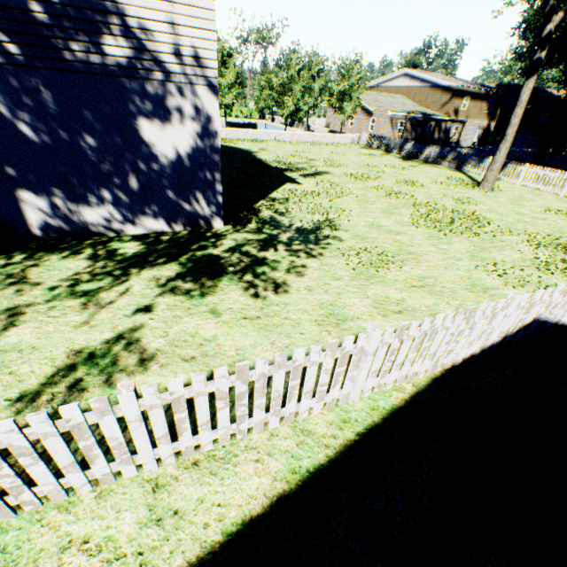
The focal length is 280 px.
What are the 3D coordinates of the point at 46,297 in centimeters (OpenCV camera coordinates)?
(-434, 25, 519)

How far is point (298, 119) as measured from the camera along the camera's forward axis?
2243 inches

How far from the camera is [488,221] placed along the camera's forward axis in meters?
11.4

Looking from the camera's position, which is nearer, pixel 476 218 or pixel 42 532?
pixel 42 532

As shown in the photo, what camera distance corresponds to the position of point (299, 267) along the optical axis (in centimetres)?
688

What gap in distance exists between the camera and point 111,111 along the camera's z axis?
625 cm

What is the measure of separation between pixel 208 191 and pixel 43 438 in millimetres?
6867

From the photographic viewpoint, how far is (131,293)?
18.0 ft

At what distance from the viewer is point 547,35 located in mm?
13023

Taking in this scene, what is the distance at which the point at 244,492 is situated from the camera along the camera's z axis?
9.41 feet

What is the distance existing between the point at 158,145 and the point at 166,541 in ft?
24.4

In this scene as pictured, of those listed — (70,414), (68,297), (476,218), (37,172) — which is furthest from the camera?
(476,218)

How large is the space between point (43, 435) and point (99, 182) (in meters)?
6.47

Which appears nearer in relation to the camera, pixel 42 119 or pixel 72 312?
pixel 72 312

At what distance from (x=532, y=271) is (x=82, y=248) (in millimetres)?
11716

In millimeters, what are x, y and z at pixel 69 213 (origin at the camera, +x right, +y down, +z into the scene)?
(-5256, -1709, 6965)

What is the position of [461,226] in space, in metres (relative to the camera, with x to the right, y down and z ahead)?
(6.53, -2.10, 10.42)

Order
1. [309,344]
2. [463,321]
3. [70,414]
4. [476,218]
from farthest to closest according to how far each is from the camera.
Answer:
1. [476,218]
2. [309,344]
3. [463,321]
4. [70,414]

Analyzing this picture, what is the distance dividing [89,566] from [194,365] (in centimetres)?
216

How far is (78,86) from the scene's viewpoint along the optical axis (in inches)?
230

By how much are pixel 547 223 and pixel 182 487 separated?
15.6 m

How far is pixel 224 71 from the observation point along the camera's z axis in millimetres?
25578

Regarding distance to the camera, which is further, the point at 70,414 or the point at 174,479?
the point at 174,479
